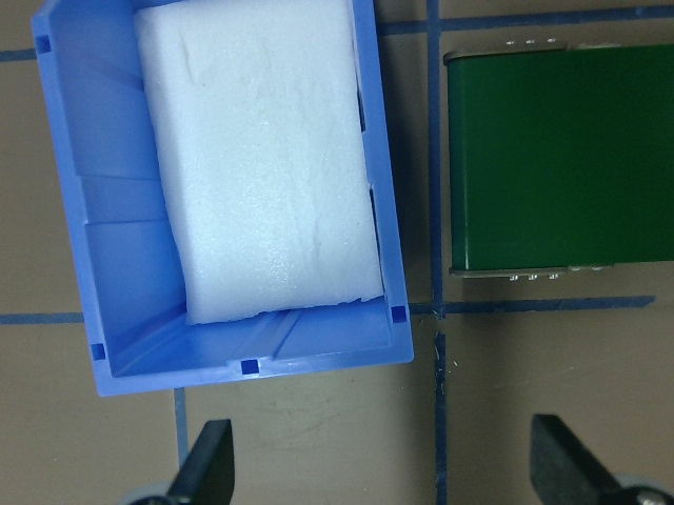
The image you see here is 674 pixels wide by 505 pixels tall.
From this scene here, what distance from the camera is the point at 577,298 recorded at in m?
0.42

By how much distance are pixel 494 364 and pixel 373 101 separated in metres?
0.26

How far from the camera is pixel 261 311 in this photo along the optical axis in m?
0.40

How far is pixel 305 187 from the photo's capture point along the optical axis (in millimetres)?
388

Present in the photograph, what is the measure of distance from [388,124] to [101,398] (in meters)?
0.36

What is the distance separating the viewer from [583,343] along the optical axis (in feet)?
1.39

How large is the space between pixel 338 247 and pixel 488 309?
14.4 centimetres

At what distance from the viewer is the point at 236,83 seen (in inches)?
15.13

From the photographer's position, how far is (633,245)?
1.121 feet

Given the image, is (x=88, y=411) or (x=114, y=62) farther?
(x=88, y=411)

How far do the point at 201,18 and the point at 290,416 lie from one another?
1.134 ft

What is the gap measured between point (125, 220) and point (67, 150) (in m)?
0.06

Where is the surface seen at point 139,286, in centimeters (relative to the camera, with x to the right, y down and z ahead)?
(-14.7, 2.4, 35.0)

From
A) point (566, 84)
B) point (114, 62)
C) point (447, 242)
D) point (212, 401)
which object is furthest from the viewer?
point (212, 401)

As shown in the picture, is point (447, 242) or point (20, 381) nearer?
point (447, 242)

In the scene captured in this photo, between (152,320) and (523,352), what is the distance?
0.31 meters

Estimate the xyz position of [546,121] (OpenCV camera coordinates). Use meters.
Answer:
(0.138, -0.091, 0.337)

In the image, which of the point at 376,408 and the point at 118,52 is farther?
the point at 376,408

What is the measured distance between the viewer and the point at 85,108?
318 mm

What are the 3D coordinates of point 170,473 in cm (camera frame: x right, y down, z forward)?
(-16.6, 20.9, 46.2)

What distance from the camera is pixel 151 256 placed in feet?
1.22

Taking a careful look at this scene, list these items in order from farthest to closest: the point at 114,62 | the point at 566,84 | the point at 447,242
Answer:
1. the point at 447,242
2. the point at 114,62
3. the point at 566,84

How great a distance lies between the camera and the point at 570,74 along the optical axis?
332mm
